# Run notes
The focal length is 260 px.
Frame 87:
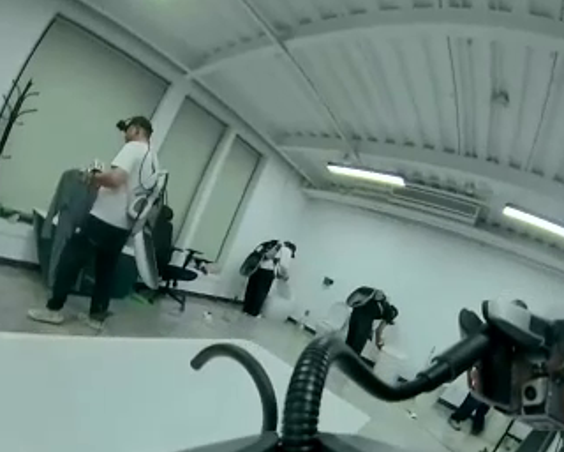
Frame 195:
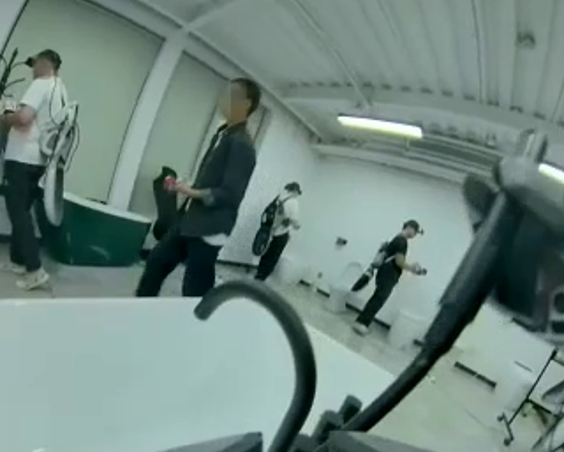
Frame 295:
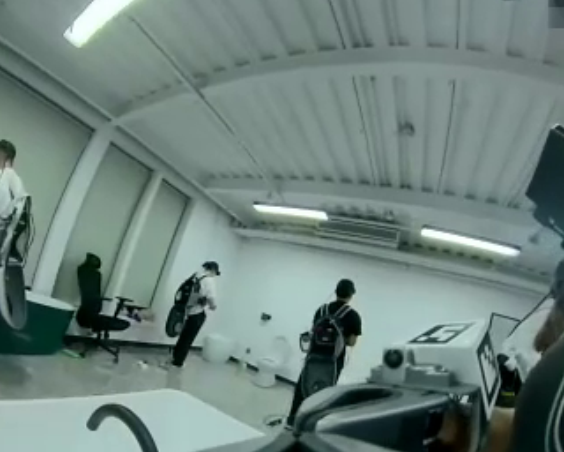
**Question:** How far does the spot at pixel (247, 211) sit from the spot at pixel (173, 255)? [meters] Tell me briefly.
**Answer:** I'd say 1.47m.

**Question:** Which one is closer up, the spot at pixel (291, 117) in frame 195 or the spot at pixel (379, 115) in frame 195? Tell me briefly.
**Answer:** The spot at pixel (379, 115) in frame 195, I think.

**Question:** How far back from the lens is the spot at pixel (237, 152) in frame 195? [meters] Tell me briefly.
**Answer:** Somewhere near 1.29m.

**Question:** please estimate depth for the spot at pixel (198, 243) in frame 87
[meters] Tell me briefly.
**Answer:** Close to 3.75m.

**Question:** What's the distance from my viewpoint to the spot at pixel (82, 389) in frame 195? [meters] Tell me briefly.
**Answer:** About 0.52m.

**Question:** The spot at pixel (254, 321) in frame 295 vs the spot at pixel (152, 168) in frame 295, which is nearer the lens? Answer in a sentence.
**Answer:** The nearer one is the spot at pixel (152, 168) in frame 295.

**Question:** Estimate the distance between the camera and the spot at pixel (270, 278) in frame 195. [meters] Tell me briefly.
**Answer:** Its depth is about 4.12m.

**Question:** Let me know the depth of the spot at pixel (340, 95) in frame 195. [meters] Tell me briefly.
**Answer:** It's roughly 3.20m from the lens.

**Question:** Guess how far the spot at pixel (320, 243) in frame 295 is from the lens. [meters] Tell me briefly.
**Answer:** About 4.19m from the camera.

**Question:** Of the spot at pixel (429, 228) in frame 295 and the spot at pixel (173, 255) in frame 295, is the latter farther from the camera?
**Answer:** yes

